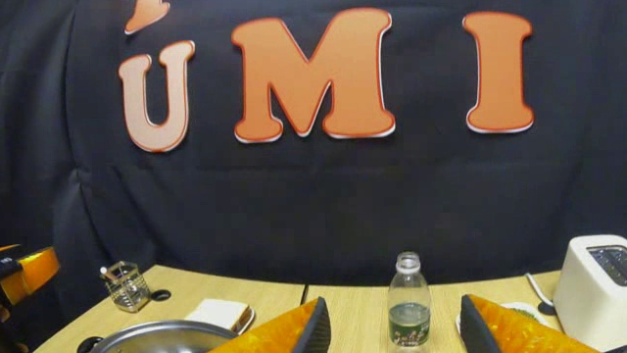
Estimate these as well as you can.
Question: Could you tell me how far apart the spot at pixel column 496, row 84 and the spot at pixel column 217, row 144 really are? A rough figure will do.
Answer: 59 cm

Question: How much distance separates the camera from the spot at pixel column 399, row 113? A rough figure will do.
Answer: 59 cm

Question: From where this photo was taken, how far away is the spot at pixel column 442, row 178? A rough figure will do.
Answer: 59 cm

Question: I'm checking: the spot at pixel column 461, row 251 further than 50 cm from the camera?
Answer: yes

